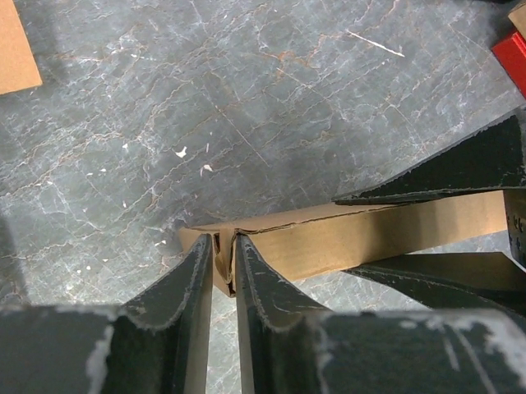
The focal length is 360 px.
Which of the gripper's sides, left or right, faces the red block @ 513,52 from the wrist camera's view?
Answer:
right
If the red block @ 513,52 were pushed sideways toward the image's middle, would it go left or right?
Answer:
left
